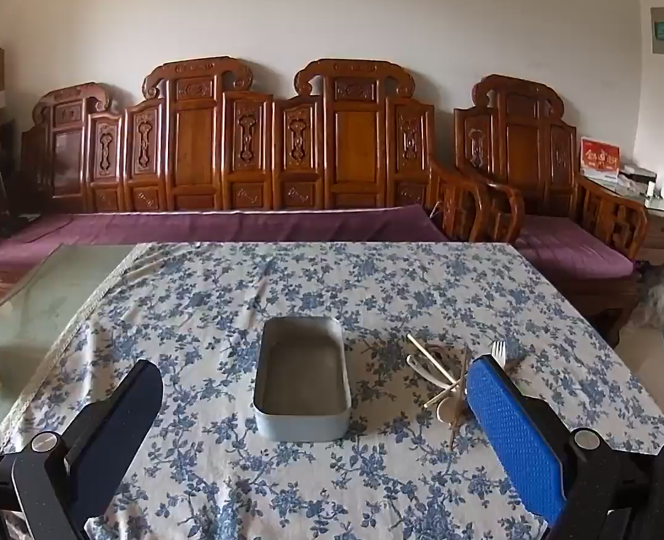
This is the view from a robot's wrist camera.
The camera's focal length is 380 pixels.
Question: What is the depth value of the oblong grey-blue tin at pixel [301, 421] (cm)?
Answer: Approx. 42.2 centimetres

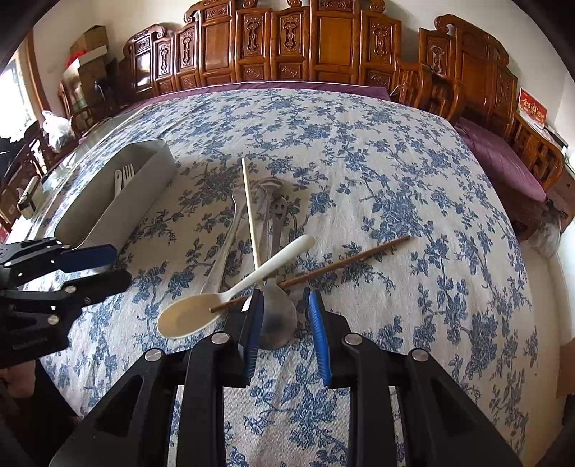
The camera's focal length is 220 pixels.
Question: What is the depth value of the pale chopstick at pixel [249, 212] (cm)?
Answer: Approx. 22.0 centimetres

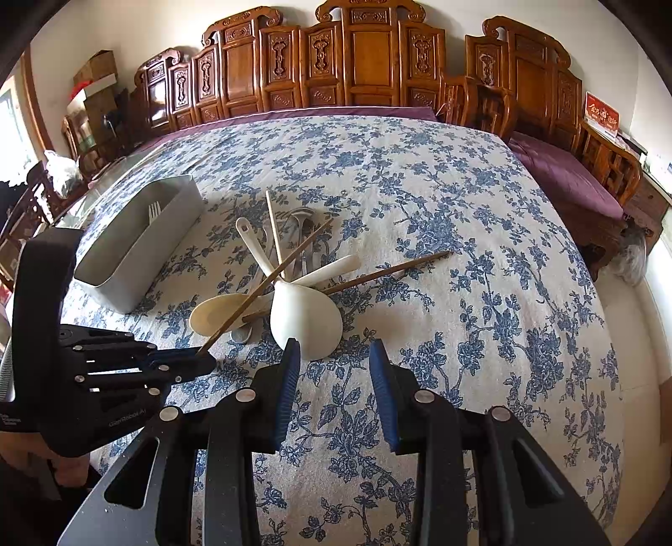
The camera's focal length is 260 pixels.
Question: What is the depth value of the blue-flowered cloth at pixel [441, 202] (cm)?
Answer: Approx. 30.3 centimetres

